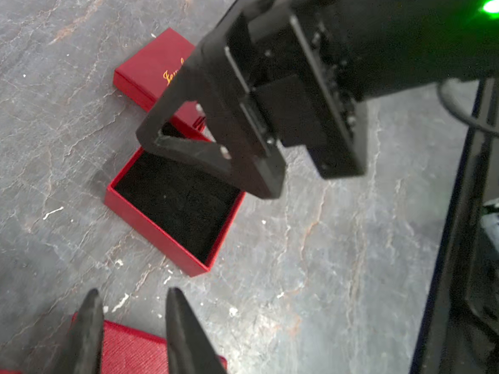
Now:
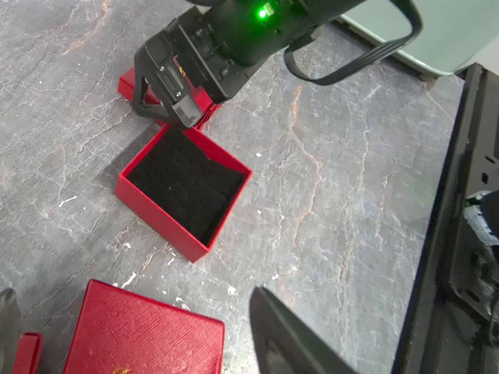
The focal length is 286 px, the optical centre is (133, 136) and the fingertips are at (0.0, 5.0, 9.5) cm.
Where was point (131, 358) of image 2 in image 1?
out of view
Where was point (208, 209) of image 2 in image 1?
[206, 219]
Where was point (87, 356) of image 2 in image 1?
out of view
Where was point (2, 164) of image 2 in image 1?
out of view
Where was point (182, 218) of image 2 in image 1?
[179, 231]
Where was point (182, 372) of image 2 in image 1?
out of view
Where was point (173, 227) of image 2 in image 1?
[169, 243]
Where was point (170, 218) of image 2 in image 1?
[165, 234]
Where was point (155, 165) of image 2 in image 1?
[147, 170]
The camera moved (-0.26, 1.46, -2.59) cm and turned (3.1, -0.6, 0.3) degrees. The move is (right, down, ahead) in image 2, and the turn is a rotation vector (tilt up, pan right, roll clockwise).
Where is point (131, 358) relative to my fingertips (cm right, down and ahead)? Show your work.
Same point in image 1: out of view, so can't triangulate
Depth ≈ 15.4 cm
Right of the camera ≈ -0.1 cm
Down from the camera ≈ 11.2 cm
From the fingertips = (right, down, depth) - fingertips = (-0.1, 11.2, 15.4) - (0.0, 5.0, 9.5) = (-0.1, 6.2, 5.9) cm
Would the fingertips close on that exact spot? no
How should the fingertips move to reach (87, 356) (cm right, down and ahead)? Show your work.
Same point in image 1: out of view, so can't triangulate
Depth ≈ 15.1 cm
Right of the camera ≈ -2.4 cm
Down from the camera ≈ 10.9 cm
From the fingertips = (right, down, depth) - fingertips = (-2.4, 10.9, 15.1) - (0.0, 5.0, 9.5) = (-2.4, 5.9, 5.6) cm
Would the fingertips close on that exact spot? no
